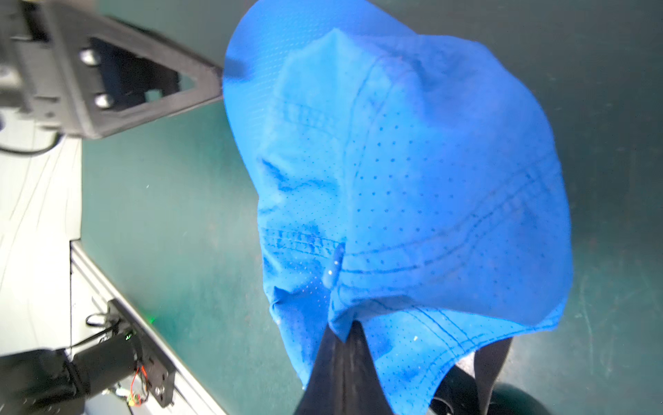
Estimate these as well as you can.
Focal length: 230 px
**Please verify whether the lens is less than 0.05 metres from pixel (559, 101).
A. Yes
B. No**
B

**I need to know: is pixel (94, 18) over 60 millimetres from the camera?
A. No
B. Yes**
B

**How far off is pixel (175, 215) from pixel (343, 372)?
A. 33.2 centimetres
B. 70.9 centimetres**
A

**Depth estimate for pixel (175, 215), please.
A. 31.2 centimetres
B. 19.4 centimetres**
A

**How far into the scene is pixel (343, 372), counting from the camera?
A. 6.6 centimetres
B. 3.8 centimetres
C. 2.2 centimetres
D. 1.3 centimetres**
A

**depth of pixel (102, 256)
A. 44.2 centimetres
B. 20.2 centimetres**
A

